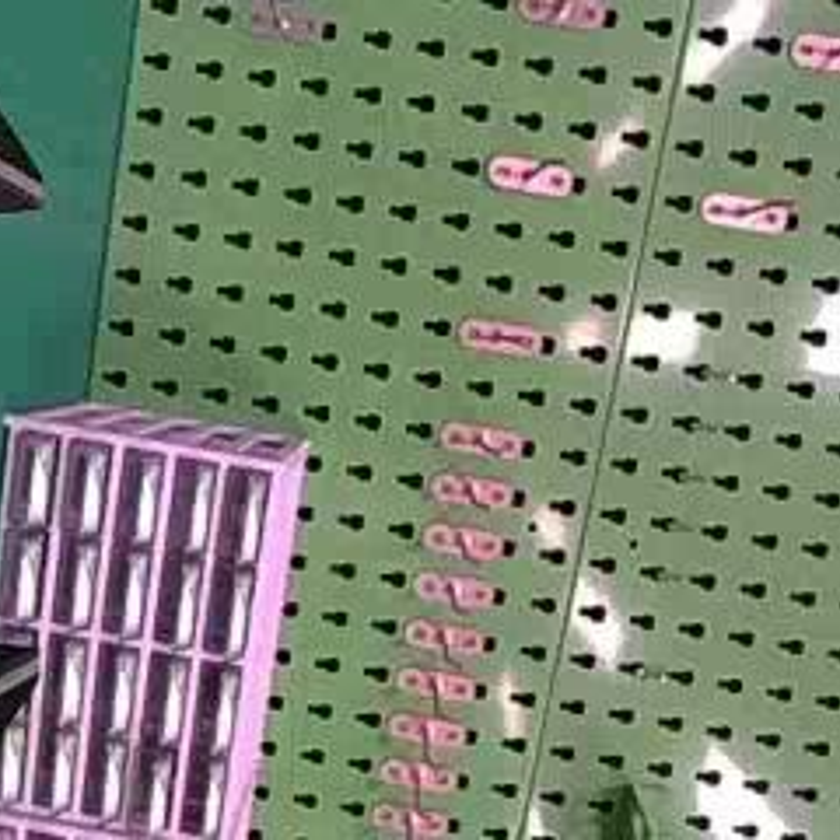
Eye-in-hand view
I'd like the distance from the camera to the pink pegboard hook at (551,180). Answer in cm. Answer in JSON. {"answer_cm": 69.9}
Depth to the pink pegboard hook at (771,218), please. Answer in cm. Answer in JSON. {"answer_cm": 69.3}
